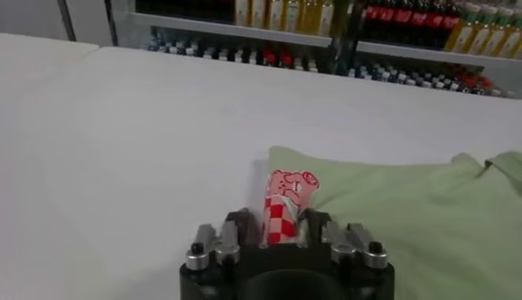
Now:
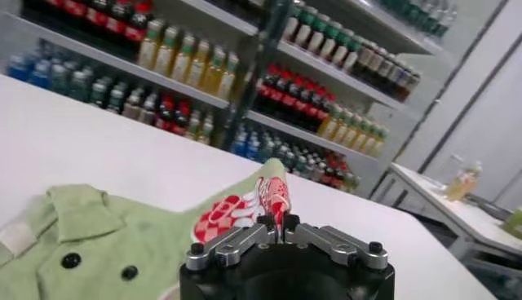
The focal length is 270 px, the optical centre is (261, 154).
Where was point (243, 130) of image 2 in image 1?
[349, 68]
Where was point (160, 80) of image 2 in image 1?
[257, 34]
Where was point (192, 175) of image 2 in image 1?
[341, 108]
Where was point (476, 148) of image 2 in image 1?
out of view
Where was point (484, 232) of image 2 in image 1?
out of view
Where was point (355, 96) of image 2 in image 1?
out of view
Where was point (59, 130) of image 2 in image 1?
[212, 87]
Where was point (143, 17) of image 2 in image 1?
out of view
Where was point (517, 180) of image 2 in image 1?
out of view
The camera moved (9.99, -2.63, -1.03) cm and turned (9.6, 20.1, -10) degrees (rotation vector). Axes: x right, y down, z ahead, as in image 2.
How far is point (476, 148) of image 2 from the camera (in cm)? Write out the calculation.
Same point in image 1: out of view, so can't triangulate
Estimated depth ≈ 261.4 cm
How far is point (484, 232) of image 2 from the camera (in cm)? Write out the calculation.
Same point in image 1: out of view, so can't triangulate
Estimated depth ≈ 105.9 cm
